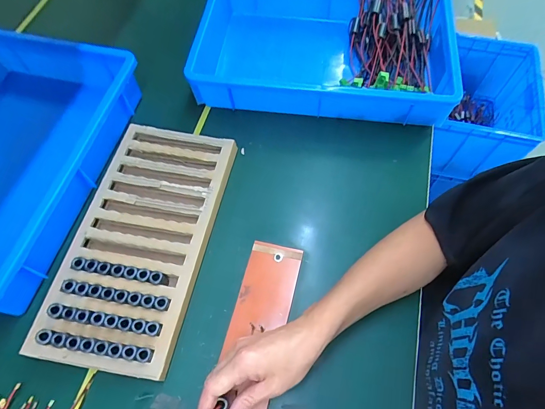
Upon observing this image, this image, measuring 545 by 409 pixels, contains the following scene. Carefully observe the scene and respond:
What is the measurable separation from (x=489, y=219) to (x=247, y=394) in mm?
308

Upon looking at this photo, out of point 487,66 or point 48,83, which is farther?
point 487,66

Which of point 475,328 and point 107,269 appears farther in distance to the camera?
point 107,269

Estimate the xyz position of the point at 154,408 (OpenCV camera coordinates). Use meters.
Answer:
(-0.141, 0.245, 0.396)

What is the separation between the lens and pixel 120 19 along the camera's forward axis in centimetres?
93.3

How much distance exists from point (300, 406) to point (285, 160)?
0.36 meters

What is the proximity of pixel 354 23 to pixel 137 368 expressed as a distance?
65.6 cm

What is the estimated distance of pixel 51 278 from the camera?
0.47 meters

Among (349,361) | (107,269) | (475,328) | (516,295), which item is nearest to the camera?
(516,295)

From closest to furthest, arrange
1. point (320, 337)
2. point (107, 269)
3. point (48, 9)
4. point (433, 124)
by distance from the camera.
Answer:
point (320, 337) → point (107, 269) → point (433, 124) → point (48, 9)

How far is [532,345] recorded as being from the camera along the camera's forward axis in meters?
0.22

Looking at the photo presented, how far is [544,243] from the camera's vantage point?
0.25m

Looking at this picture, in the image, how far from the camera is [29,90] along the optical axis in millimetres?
646

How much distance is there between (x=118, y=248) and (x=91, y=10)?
2.333 feet

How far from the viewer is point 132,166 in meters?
0.54

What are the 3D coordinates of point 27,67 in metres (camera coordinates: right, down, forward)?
(-0.419, -0.231, 0.638)

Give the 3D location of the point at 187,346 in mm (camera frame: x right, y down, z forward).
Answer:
(-107, 183, 426)

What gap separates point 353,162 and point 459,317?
0.30 meters

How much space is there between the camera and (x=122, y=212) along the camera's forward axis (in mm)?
500

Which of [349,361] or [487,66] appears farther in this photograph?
[487,66]

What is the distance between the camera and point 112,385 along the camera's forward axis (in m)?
0.41

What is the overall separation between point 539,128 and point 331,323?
0.95 metres

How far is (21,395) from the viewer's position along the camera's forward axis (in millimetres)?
405
